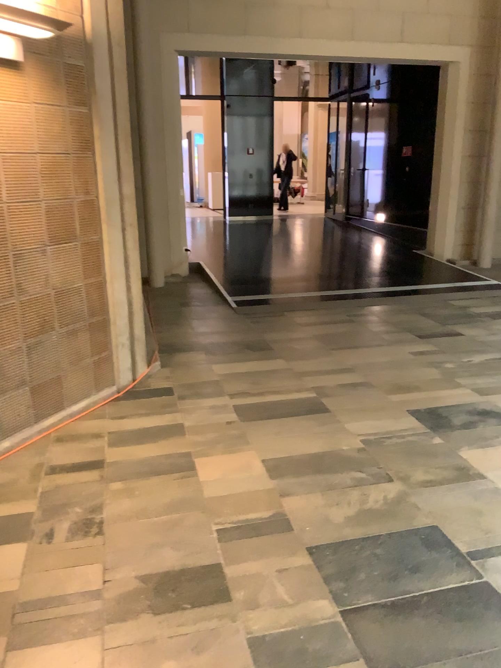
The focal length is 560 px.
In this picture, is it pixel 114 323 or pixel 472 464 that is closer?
pixel 472 464

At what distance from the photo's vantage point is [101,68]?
333cm

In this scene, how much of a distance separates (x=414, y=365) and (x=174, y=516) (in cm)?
250

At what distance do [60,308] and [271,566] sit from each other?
6.44 feet

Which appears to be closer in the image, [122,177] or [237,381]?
[122,177]

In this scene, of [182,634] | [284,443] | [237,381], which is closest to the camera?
[182,634]

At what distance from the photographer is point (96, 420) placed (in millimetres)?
3416

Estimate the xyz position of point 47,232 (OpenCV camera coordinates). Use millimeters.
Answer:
(-1144, -558, 3107)

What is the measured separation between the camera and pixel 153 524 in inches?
95.1

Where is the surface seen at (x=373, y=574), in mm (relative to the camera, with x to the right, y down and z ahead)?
(460, 915, 2102)

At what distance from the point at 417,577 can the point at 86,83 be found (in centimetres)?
313

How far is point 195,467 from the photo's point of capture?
2.88m

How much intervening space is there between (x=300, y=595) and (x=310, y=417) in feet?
4.97

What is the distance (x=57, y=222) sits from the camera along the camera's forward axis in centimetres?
318

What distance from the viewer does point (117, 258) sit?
3736 millimetres

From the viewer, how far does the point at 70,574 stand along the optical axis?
2.13 meters

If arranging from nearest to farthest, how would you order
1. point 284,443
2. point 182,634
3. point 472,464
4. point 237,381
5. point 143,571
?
point 182,634 → point 143,571 → point 472,464 → point 284,443 → point 237,381

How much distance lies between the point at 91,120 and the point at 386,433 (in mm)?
2571

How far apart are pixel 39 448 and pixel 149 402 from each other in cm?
80

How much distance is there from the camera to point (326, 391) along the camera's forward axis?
12.6 feet

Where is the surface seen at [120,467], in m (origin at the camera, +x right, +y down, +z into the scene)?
(-0.68, 0.70, 2.89)

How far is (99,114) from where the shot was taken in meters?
3.40
